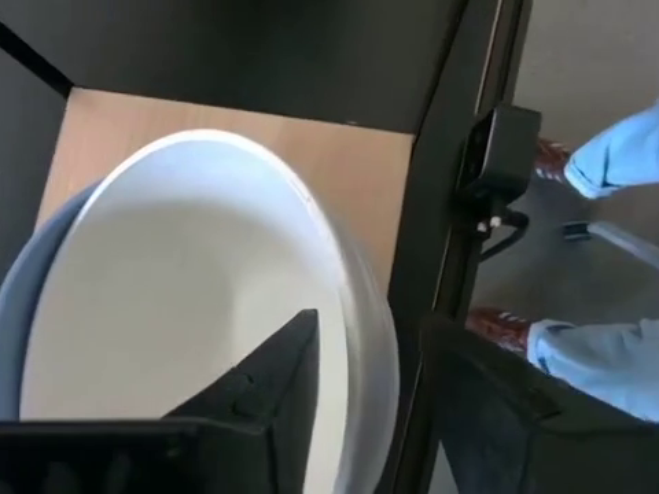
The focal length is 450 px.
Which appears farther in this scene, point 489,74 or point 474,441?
point 489,74

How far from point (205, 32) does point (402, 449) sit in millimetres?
304

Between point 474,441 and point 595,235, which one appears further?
point 595,235

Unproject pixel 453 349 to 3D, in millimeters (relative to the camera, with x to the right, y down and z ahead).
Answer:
(23, 19, 83)

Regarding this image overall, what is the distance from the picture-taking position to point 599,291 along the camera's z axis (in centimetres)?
110.5

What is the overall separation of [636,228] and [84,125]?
126.8 cm

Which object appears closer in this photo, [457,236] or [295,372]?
[295,372]

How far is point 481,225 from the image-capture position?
0.26 m

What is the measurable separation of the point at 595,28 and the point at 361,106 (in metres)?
1.24

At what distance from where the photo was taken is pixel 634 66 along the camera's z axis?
3.859ft

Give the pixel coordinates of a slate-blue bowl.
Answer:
(18, 297)

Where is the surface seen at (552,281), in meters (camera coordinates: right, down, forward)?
(0.564, 0.089, 1.116)

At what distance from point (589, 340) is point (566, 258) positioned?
1.664 feet

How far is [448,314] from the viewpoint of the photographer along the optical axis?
0.911 feet

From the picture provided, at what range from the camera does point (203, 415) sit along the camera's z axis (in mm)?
58

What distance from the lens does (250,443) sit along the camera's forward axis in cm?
4.9

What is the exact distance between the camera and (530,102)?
1175 mm

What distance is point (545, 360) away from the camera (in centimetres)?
75.0
